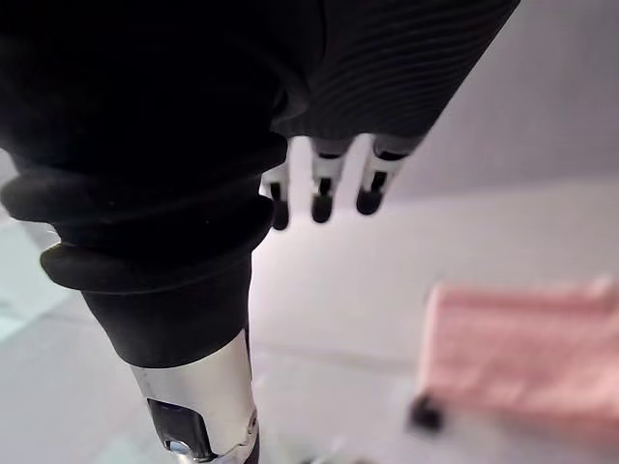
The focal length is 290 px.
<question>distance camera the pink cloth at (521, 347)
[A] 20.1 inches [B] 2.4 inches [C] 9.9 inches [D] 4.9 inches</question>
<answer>A</answer>
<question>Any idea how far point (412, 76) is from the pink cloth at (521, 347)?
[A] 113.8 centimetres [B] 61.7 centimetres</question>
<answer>B</answer>
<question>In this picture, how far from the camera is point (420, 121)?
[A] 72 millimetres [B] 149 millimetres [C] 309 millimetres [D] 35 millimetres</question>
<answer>A</answer>
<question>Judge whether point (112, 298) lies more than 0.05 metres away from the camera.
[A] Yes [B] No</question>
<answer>A</answer>
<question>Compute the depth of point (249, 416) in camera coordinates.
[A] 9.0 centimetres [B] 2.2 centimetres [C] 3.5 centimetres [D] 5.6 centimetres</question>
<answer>A</answer>
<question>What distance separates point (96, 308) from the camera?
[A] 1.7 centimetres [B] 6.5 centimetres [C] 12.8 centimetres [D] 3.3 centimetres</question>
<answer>B</answer>
